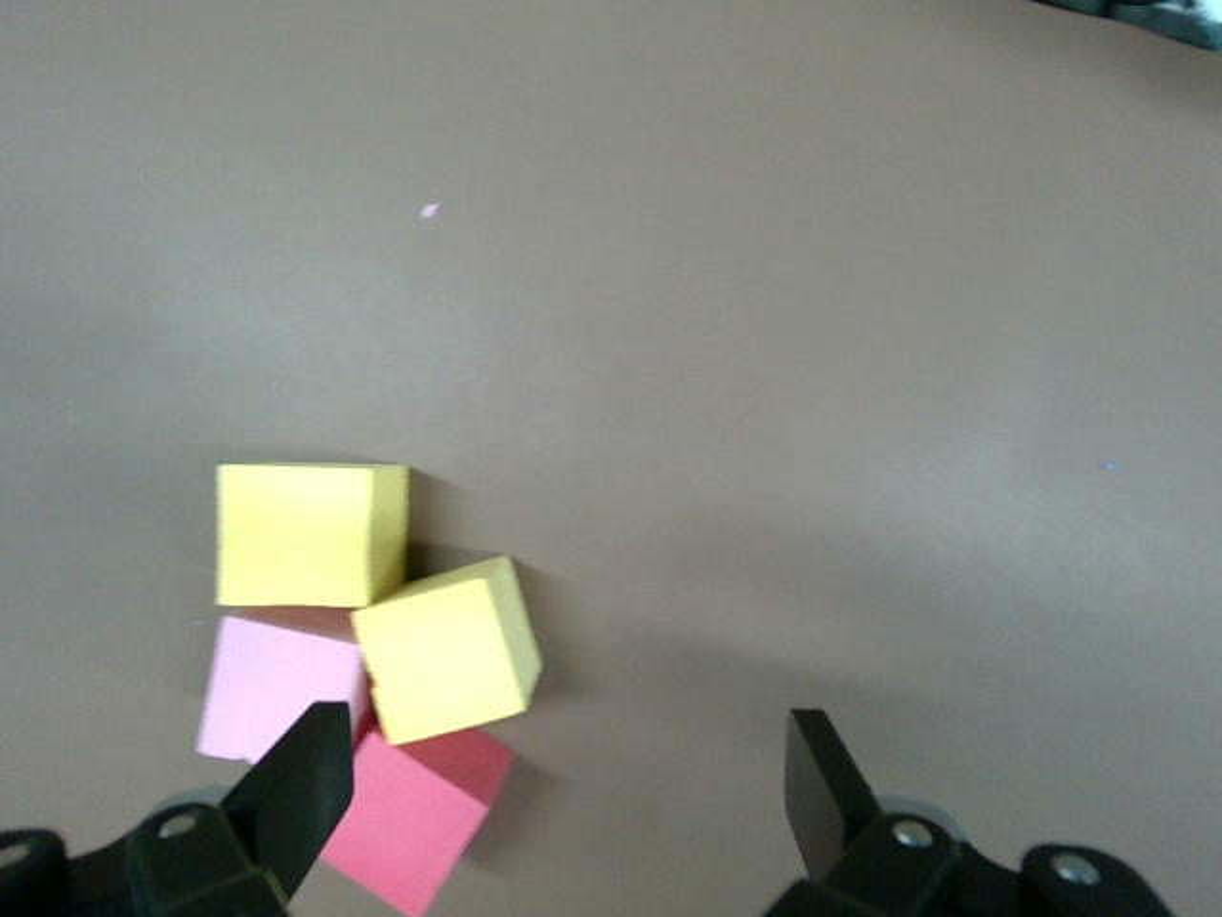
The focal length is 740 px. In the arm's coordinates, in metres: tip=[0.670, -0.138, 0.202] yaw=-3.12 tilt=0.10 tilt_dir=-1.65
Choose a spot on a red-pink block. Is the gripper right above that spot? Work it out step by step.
Red-pink block: at (426, 793)
Where the gripper would land: (594, 594)
Offset right in the picture ≈ -0.072 m
Offset up in the picture ≈ -0.074 m
Picture right, in the arm's axes = (cos(yaw), sin(yaw)) = (cos(-3.12), sin(-3.12)) = (-1.000, -0.022)
Picture up, in the arm's axes = (-sin(yaw), cos(yaw)) = (0.022, -1.000)
Move = offset right × picture right + offset up × picture up = -0.072 × (-1.000, -0.022) + (-0.074) × (0.022, -1.000) = (0.070, 0.076) m
New position = tip + move = (0.670, -0.138) + (0.070, 0.076) = (0.740, -0.062) m
Length of the move = √(0.070² + 0.076²) = 0.103 m
Lined up (within 0.02 m)? 0.103 ≥ 0.02, so no
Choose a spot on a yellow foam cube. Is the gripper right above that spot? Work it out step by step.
Yellow foam cube: at (308, 533)
Where the gripper would land: (594, 594)
Offset right in the picture ≈ -0.118 m
Offset up in the picture ≈ 0.038 m
Picture right, in the arm's axes = (cos(yaw), sin(yaw)) = (cos(-3.12), sin(-3.12)) = (-1.000, -0.022)
Picture up, in the arm's axes = (-sin(yaw), cos(yaw)) = (0.022, -1.000)
Move = offset right × picture right + offset up × picture up = -0.118 × (-1.000, -0.022) + 0.038 × (0.022, -1.000) = (0.119, -0.035) m
New position = tip + move = (0.670, -0.138) + (0.119, -0.035) = (0.789, -0.173) m
Length of the move = √(0.119² + (-0.035)²) = 0.124 m
Lined up (within 0.02 m)? 0.124 ≥ 0.02, so no
